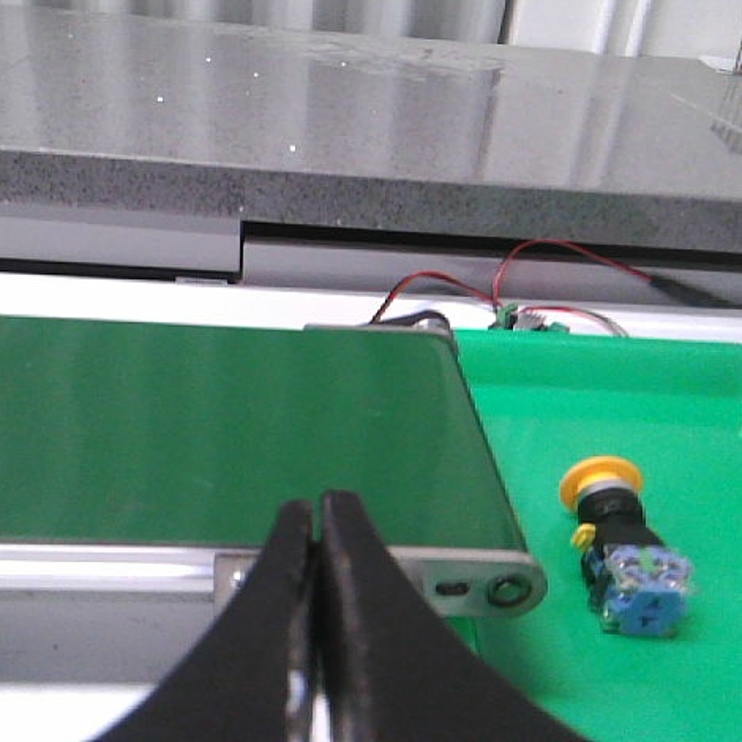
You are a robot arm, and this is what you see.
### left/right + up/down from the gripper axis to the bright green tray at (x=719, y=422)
Move 9 inches right and 5 inches down.

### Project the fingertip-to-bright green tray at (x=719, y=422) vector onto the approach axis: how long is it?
Around 13 inches to go.

